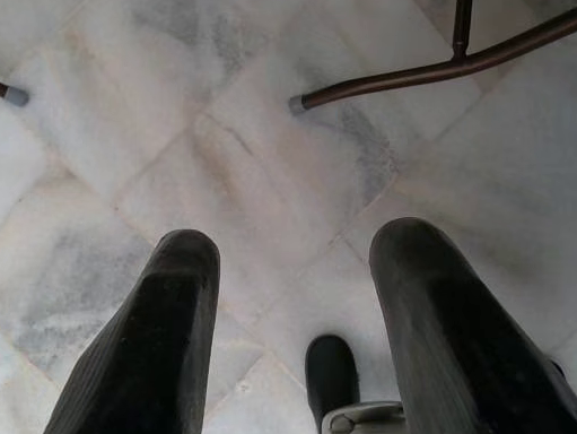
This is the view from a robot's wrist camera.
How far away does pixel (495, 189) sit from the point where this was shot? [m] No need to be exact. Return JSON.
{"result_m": 0.68}
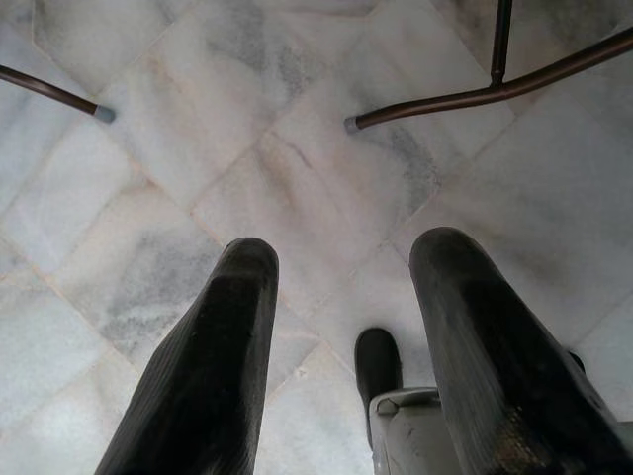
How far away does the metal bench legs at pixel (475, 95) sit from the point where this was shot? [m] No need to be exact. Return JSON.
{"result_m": 0.54}
